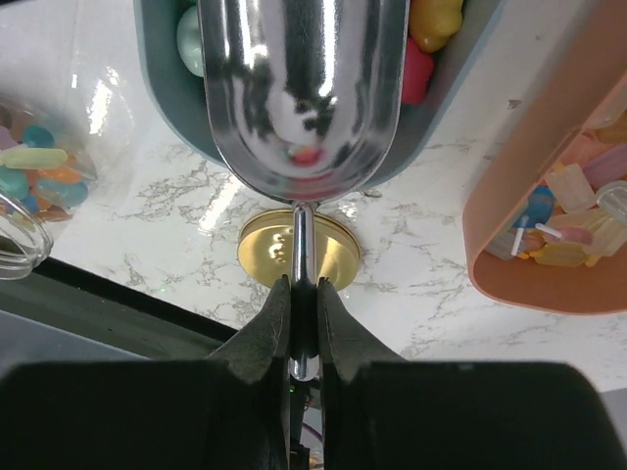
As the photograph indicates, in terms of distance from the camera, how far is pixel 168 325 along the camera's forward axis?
39.3 cm

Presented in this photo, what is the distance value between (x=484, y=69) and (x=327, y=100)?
0.262 ft

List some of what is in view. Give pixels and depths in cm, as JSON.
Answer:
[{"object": "steel scoop", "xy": [304, 89], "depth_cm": 11.9}]

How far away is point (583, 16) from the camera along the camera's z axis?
13.7 cm

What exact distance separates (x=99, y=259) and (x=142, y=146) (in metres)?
0.148

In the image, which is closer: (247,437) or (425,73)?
(247,437)

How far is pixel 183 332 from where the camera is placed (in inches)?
15.80

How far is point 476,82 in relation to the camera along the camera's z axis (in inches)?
6.34

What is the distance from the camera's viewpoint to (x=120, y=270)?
322mm

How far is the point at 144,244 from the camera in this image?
11.31 inches

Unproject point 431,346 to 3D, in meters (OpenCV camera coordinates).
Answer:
(0.111, 0.103, 0.356)

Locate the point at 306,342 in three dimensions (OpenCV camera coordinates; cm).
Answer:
(-0.2, 3.2, 11.6)

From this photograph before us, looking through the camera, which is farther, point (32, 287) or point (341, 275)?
point (32, 287)

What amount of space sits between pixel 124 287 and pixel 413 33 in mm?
321

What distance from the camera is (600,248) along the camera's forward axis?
8.03 inches

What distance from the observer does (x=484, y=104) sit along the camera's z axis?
0.168 m

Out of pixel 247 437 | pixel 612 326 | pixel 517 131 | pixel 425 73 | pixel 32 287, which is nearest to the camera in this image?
pixel 247 437
